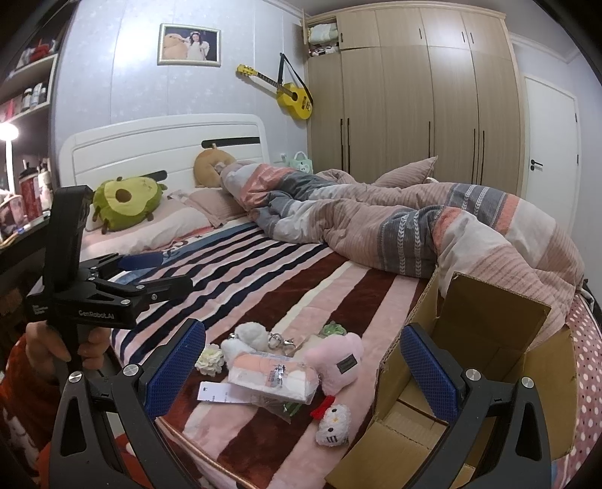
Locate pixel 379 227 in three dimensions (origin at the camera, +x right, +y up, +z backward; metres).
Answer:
(0.195, 0.072, -0.548)

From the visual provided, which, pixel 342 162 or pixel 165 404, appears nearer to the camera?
pixel 165 404

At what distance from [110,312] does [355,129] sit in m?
2.326

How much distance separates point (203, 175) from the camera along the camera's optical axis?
1.246 metres

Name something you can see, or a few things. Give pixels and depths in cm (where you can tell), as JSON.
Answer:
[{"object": "white plush keychain", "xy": [248, 337], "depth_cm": 32.9}, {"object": "cream fabric flower", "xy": [210, 359], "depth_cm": 31.7}, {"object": "pink plush", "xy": [339, 359], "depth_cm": 28.2}, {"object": "cardboard box", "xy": [500, 305]}, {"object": "Hello Kitty plush", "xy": [333, 423], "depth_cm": 21.5}, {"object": "white paper tag", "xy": [218, 393], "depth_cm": 27.8}]

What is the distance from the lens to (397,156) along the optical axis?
183.8 centimetres

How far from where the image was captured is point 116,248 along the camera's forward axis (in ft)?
2.110

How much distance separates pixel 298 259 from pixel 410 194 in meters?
0.405

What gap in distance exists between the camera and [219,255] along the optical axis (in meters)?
0.722

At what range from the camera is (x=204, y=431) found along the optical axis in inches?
9.00

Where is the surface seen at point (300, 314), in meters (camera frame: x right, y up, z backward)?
(0.000, -0.113, -0.445)

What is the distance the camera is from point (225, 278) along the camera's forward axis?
0.589 meters

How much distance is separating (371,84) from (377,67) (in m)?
0.203

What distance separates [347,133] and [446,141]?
955mm

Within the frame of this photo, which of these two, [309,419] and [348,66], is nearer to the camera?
[309,419]

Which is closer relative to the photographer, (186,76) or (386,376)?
(386,376)

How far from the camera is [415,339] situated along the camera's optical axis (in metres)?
0.098

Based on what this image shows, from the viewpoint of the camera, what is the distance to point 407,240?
1.621ft
